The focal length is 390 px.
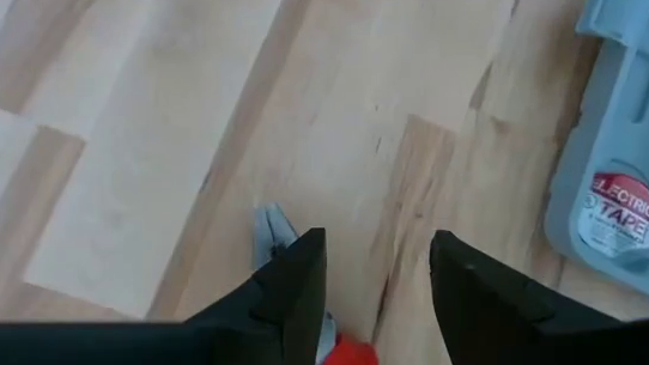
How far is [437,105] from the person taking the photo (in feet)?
0.52

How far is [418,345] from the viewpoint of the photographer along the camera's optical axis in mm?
148

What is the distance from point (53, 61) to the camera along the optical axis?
5.75 inches

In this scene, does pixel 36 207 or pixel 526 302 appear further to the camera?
pixel 36 207

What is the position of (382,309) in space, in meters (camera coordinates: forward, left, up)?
(0.148, -0.023, -0.049)

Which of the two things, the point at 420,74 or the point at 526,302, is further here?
the point at 420,74

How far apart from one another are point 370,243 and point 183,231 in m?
0.07

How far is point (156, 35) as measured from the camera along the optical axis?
0.494ft

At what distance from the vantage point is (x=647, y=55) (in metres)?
0.16

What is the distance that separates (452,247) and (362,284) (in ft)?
0.21

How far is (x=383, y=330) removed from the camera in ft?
0.48

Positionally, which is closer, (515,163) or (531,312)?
(531,312)

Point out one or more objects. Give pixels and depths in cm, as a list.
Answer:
- red handle (350, 364): 12.9 cm

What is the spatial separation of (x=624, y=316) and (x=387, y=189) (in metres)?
0.12

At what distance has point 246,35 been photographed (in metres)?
0.15

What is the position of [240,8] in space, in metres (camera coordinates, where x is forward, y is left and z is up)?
(0.155, 0.033, 0.069)

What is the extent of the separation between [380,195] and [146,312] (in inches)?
3.74

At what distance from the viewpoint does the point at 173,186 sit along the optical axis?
0.15 m
